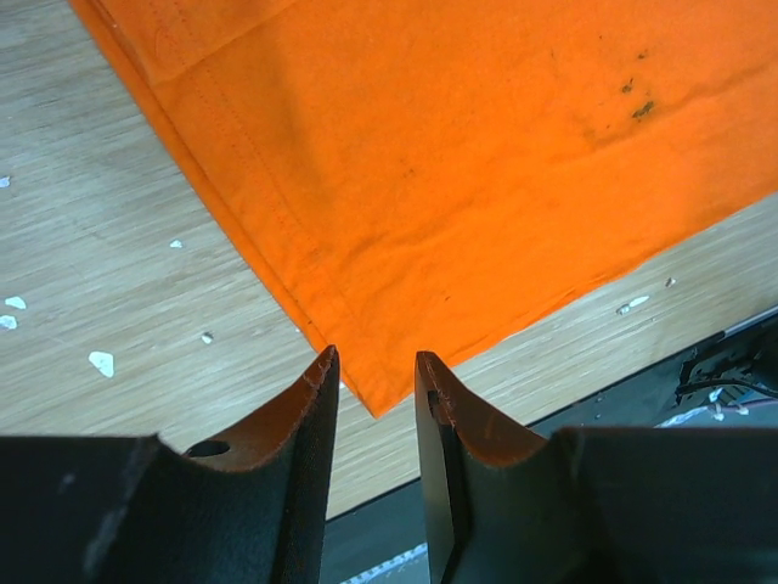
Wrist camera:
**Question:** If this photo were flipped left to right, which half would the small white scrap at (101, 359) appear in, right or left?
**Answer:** Right

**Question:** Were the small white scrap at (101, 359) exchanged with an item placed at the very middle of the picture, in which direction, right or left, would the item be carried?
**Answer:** Left

